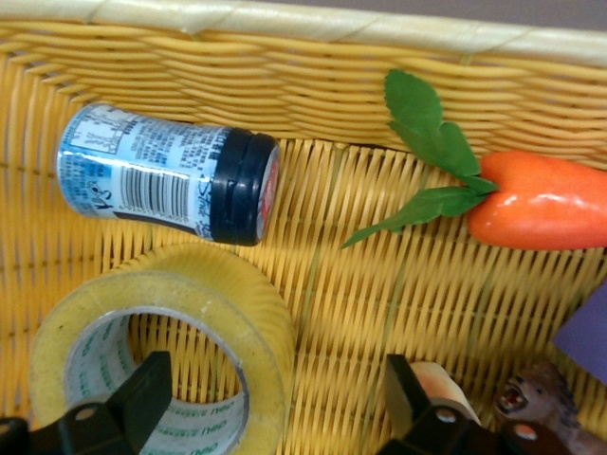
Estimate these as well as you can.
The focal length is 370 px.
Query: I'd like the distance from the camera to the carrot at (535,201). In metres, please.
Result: Approx. 0.141 m.
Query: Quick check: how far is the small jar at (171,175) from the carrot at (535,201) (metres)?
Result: Approx. 0.138 m.
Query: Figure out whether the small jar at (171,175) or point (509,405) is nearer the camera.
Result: The small jar at (171,175).
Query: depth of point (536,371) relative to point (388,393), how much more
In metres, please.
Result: Approx. 0.031 m.
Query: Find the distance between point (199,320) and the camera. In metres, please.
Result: Approx. 0.146 m.
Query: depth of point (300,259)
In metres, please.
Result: Approx. 0.191 m.
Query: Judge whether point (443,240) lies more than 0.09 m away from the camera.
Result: Yes.
